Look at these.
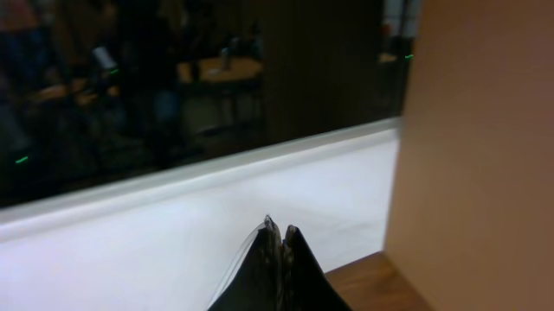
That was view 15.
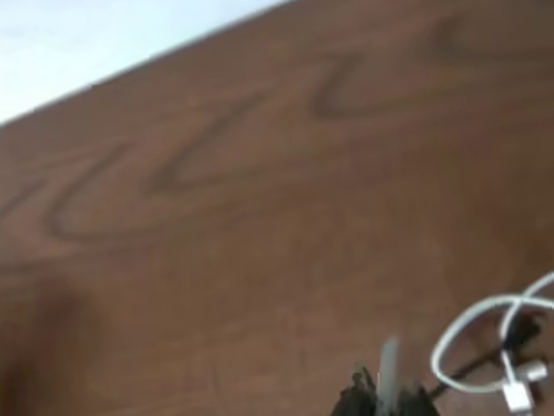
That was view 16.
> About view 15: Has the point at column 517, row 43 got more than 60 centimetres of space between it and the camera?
No
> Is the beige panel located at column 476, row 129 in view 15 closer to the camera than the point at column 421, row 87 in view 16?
No
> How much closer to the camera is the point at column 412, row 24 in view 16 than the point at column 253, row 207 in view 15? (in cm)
14.5 centimetres
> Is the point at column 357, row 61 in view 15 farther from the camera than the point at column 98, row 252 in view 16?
Yes
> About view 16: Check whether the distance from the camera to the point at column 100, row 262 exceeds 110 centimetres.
No
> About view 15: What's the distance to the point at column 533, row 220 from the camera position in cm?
Approx. 40.7 centimetres
